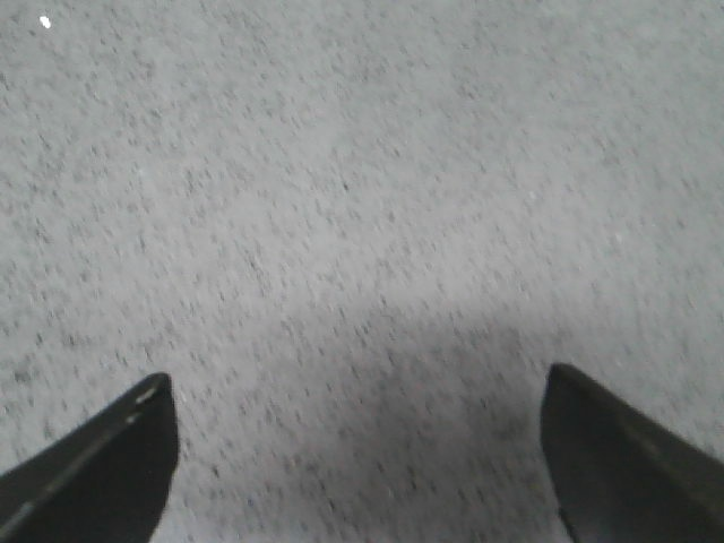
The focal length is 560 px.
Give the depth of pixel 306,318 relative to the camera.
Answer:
10 in
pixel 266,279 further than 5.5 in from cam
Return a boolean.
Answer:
true
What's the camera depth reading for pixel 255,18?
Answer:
12 in
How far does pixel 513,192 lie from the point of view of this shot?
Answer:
11 in
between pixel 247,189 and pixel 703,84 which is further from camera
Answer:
pixel 703,84
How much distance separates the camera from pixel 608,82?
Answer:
12 in
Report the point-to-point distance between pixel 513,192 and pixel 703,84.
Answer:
6 in
